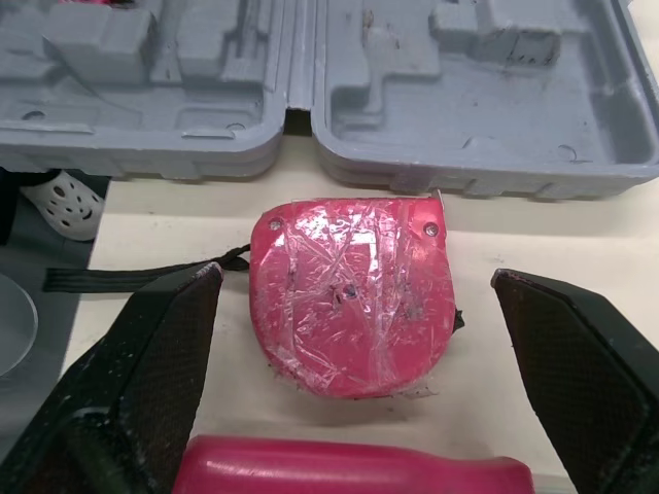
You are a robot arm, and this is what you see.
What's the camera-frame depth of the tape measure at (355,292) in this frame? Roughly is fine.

11 centimeters

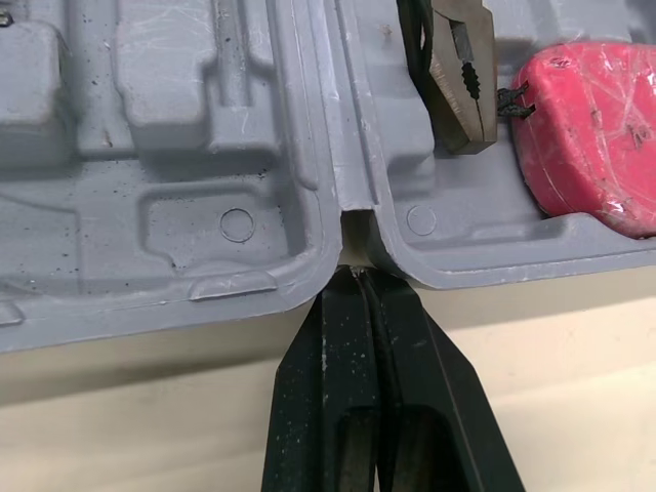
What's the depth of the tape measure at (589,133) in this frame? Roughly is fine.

11 centimeters

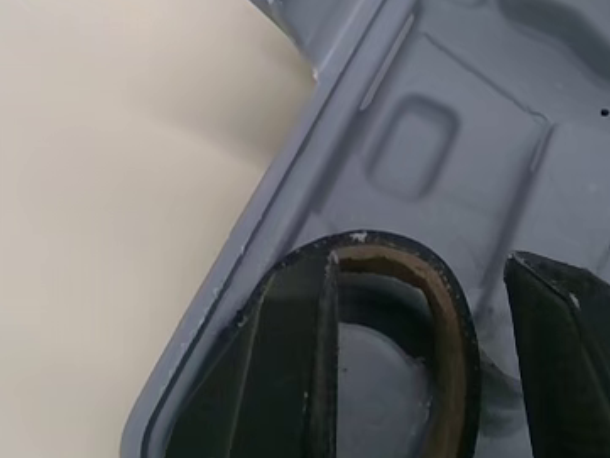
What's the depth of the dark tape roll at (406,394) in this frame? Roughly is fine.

11 centimeters

